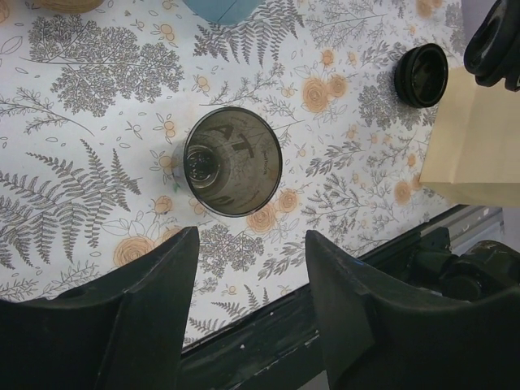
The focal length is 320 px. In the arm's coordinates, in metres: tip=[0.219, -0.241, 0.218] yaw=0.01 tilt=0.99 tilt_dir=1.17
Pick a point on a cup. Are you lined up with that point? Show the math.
Cup: pixel (228, 158)
Where the gripper would land if it went straight down: (151, 215)
Offset right in the image ≈ 0.076 m
Offset up in the image ≈ 0.059 m
Image right, in the arm's axes = (cos(yaw), sin(yaw)) = (cos(0.01), sin(0.01)) = (1.000, 0.010)
Image up, in the arm's axes = (-sin(yaw), cos(yaw)) = (-0.010, 1.000)
Move = offset right × image right + offset up × image up = 0.076 × (1.000, 0.010) + 0.059 × (-0.010, 1.000) = (0.075, 0.060) m
Goal = tip + move = (0.219, -0.241) + (0.075, 0.060) = (0.294, -0.181) m
Length of the move = √(0.075² + 0.060²) = 0.096 m
Lined up (within 0.02 m)? 0.096 ≥ 0.02, so no
